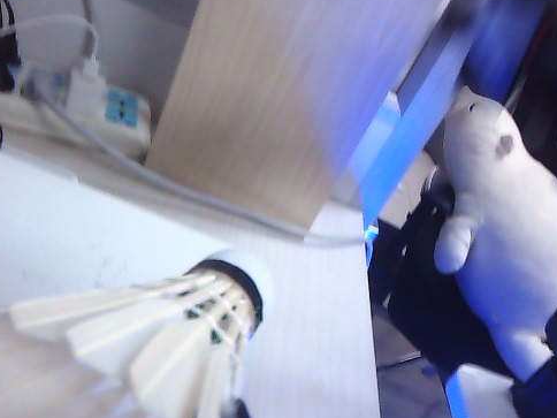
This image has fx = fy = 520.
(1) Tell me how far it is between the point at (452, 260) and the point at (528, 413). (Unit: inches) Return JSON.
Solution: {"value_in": 21.5}
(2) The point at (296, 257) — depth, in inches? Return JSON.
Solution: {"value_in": 23.0}
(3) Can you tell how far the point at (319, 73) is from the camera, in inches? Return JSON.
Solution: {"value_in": 20.0}
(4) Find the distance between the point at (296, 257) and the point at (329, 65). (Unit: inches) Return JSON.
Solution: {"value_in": 8.3}
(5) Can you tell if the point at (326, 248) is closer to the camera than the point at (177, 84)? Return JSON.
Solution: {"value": false}
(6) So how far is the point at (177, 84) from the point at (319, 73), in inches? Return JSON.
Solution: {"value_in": 5.6}
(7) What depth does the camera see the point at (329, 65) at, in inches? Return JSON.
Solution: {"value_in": 19.8}
